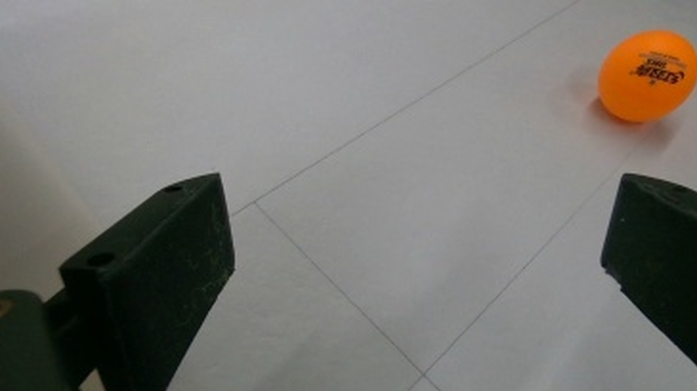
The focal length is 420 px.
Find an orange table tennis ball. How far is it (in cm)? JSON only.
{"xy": [648, 71], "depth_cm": 17.7}
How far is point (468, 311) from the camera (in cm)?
14.4
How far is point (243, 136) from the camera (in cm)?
18.4
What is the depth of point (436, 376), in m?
0.13
